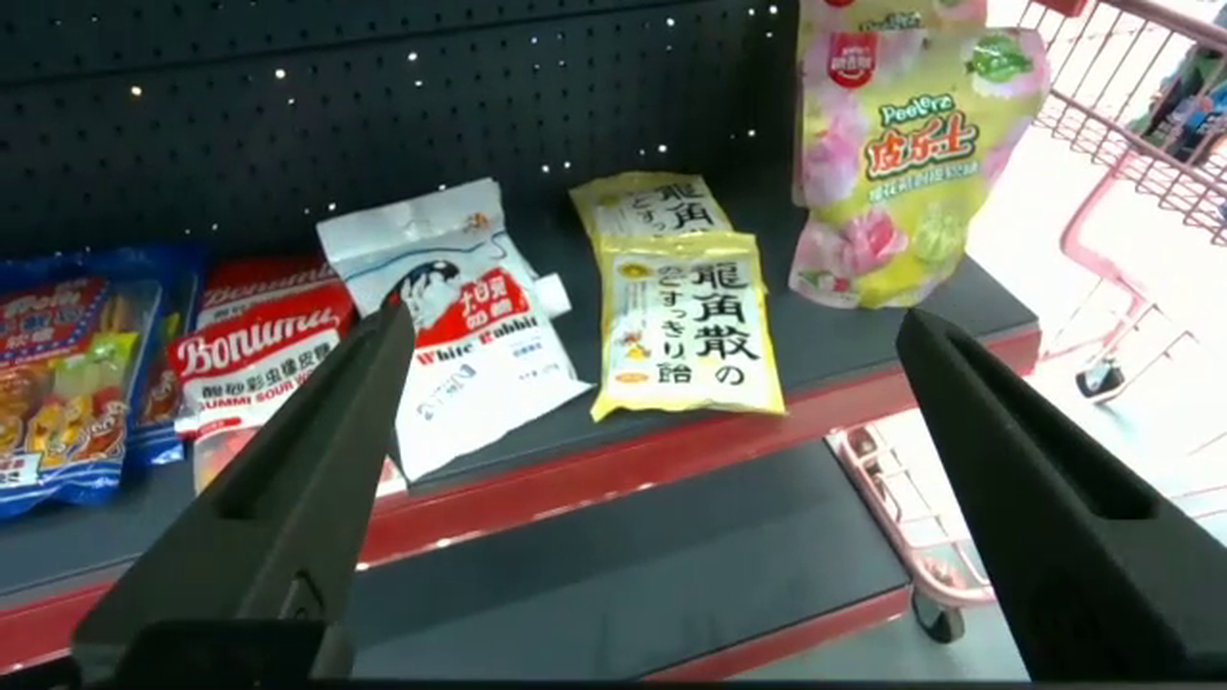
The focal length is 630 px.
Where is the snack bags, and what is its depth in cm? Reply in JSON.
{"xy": [681, 326], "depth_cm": 46.1}
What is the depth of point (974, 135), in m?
0.438
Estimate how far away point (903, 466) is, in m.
0.852
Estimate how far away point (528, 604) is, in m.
0.732
